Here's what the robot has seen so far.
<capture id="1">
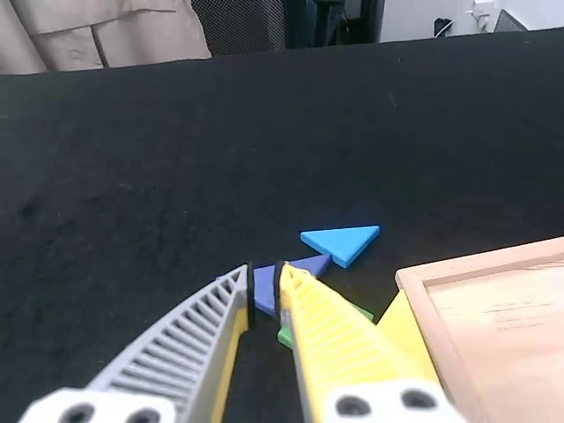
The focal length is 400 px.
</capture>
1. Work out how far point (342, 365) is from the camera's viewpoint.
3.4 inches
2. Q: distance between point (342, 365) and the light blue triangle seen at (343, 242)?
5.9 inches
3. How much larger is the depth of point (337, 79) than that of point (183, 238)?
4.3 inches
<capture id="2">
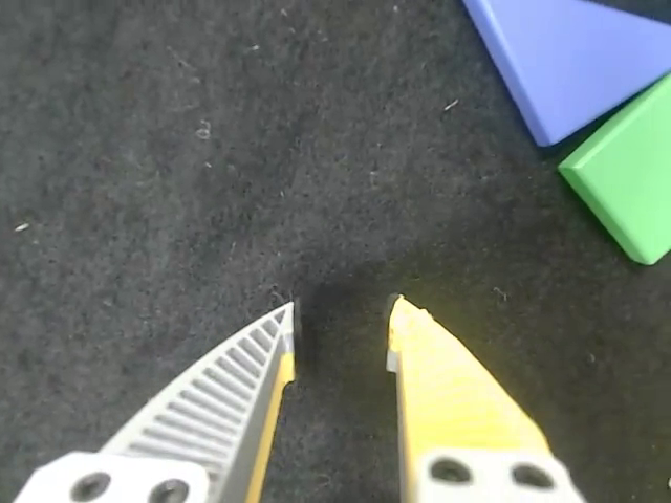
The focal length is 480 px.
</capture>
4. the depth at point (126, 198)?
4.9 inches
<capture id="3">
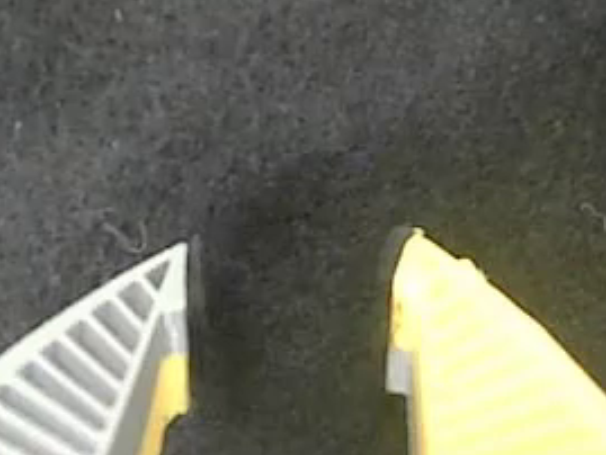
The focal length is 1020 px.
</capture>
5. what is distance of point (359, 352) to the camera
5.4 inches
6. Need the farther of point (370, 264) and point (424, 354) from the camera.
point (370, 264)
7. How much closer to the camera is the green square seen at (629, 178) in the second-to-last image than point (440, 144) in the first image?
6.8 inches
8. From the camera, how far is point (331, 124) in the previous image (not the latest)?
4.9 inches
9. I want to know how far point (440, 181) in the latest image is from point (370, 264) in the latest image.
0.6 inches
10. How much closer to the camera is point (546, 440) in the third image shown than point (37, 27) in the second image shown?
0.8 inches
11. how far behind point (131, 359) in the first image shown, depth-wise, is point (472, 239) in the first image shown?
5.9 inches
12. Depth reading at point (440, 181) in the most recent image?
5.2 inches
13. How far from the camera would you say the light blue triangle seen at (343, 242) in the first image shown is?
9.2 inches
